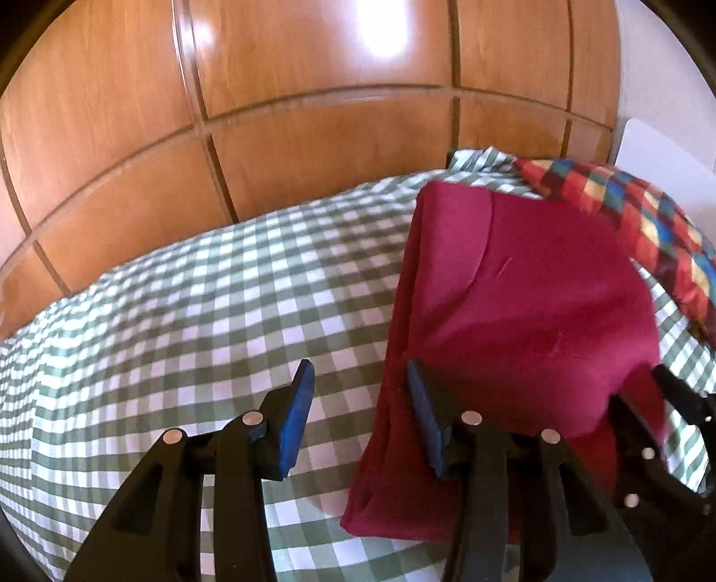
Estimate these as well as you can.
Of the surface at <269, 293> and the surface at <452, 303>, which lies nearer to the camera? Reply in plain English.
Answer:
The surface at <452, 303> is closer to the camera.
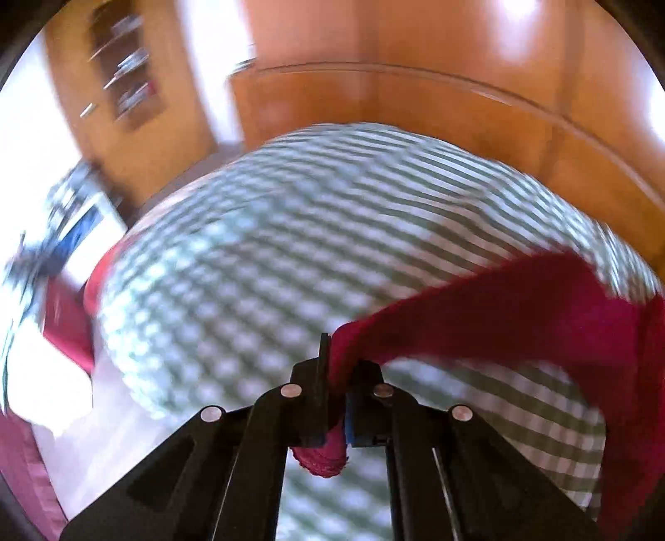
Of the surface at <466, 199> and the surface at <161, 381>, which lies nearer to the camera? Reply in plain English.
Answer:
The surface at <161, 381> is closer to the camera.
